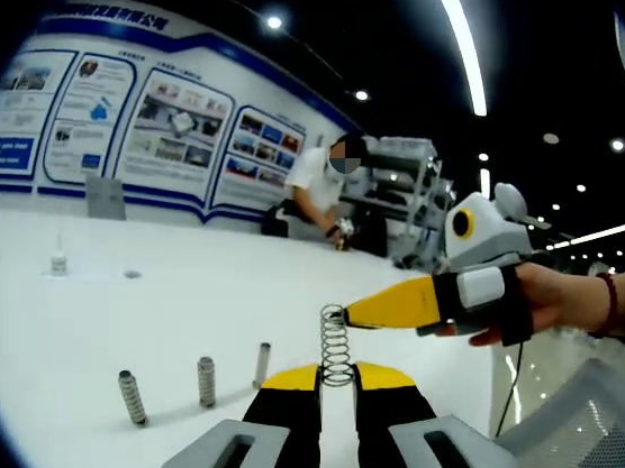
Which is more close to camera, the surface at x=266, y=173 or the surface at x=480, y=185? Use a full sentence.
Looking at the surface at x=266, y=173 and the surface at x=480, y=185, the camera sits closer to the surface at x=266, y=173.

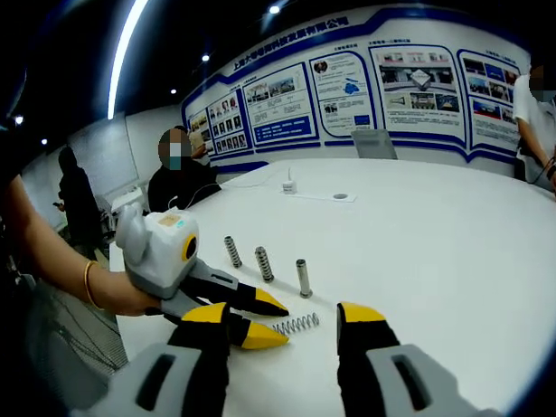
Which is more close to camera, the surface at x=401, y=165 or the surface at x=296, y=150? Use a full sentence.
Looking at the surface at x=401, y=165 and the surface at x=296, y=150, the camera sits closer to the surface at x=401, y=165.

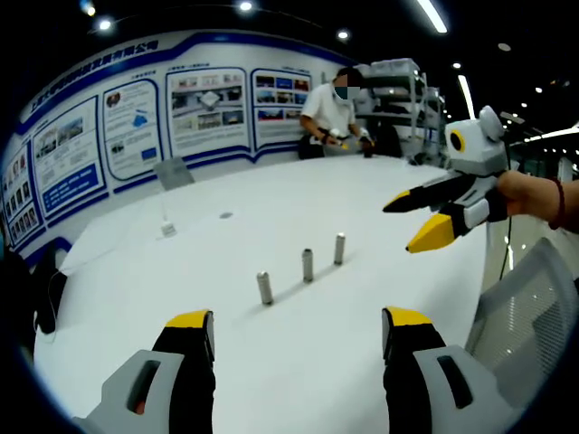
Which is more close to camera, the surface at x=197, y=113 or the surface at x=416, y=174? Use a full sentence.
Looking at the surface at x=197, y=113 and the surface at x=416, y=174, the camera sits closer to the surface at x=416, y=174.

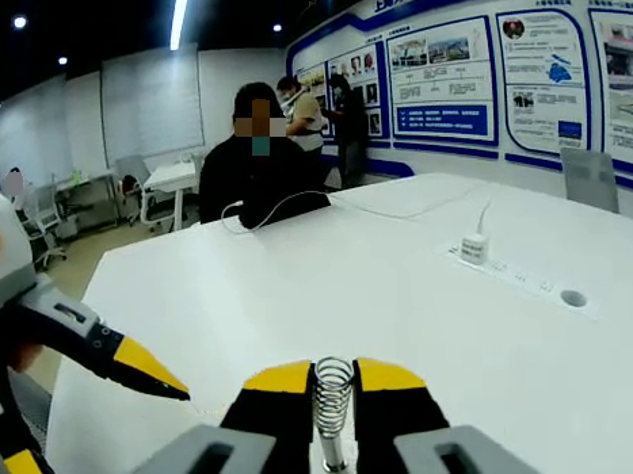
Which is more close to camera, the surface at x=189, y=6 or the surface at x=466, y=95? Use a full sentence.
Looking at the surface at x=189, y=6 and the surface at x=466, y=95, the camera sits closer to the surface at x=466, y=95.

